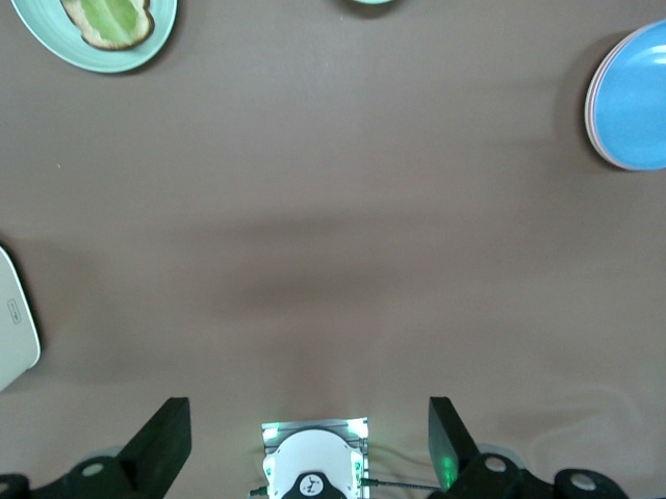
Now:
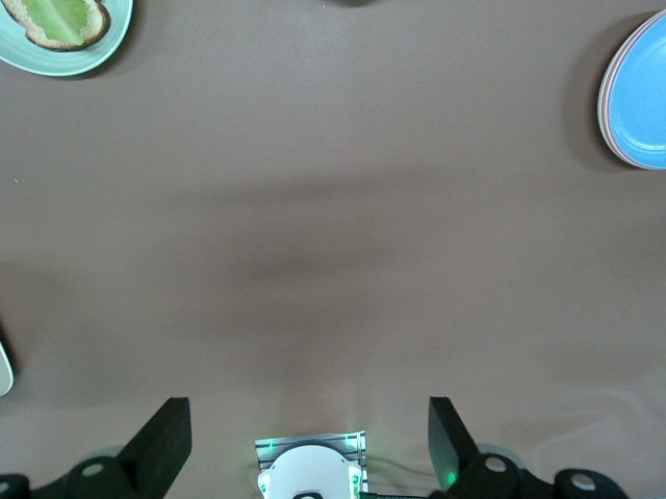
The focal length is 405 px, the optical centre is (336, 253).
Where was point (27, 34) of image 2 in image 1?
[82, 36]
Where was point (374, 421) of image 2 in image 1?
[376, 409]
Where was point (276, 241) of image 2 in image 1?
[290, 229]
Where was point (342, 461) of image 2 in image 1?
[345, 447]
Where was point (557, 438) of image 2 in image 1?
[552, 432]
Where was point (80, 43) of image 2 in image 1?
[130, 42]
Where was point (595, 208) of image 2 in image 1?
[584, 206]
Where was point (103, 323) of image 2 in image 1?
[126, 303]
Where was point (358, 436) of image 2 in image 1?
[361, 422]
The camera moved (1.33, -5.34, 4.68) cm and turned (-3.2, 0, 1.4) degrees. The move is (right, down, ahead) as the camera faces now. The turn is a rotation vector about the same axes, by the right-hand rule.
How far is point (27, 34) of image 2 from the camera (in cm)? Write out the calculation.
In image 1: (82, 36)
Lens distortion: small
With the camera's turn undone = (82, 36) rotated by (3.2, 0, -1.4) degrees = (68, 13)
Shift in x = 68 − 27 = 41 px
Pixels from centre = 68 − 336 = -268 px
Depth = (focal length × move right − pixels from centre × move ahead) / shift = (405 × 1.33 − (-268) × 4.68) / 41 = (538.65 − (-1254.24)) / 41 = 1792.89 / 41 = 43.7 cm
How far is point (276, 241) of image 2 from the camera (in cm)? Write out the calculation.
In image 1: (290, 229)
Lens distortion: small
With the camera's turn undone = (290, 229) rotated by (3.2, 0, -1.4) degrees = (289, 207)
Shift in y = 207 − 241 = -34 px
Pixels from centre = 207 − 253 = -46 px
Depth = (focal length × move down − pixels from centre × move ahead) / shift = (405 × (-5.34) − (-46) × 4.68) / (-34) = (-2162.7 − (-215.28)) / (-34) = -1947.42 / (-34) = 57.3 cm
